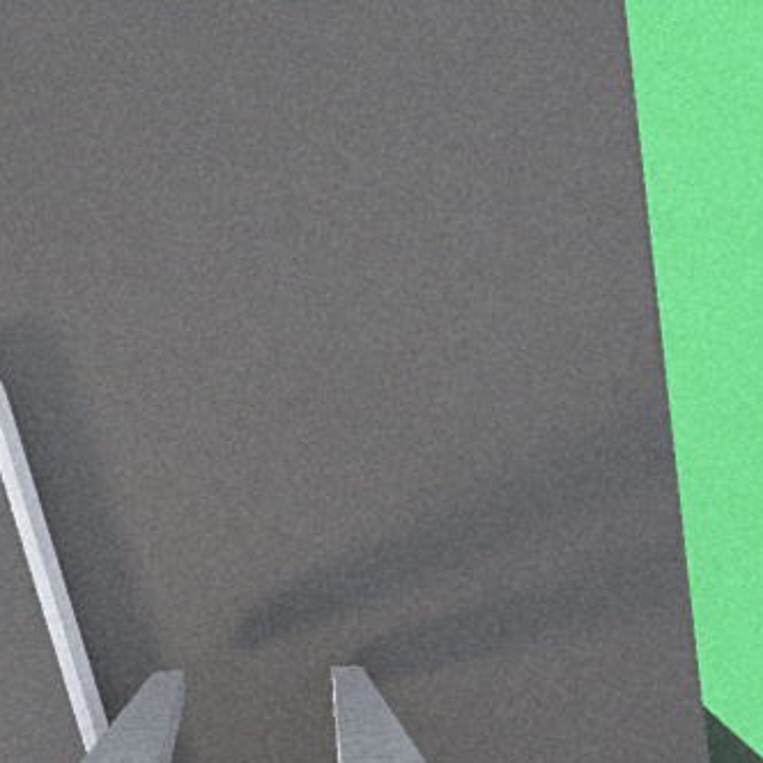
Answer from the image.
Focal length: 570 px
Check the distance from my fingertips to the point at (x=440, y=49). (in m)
Measured at the fingertips, my distance to the point at (x=440, y=49) is 0.13 m.
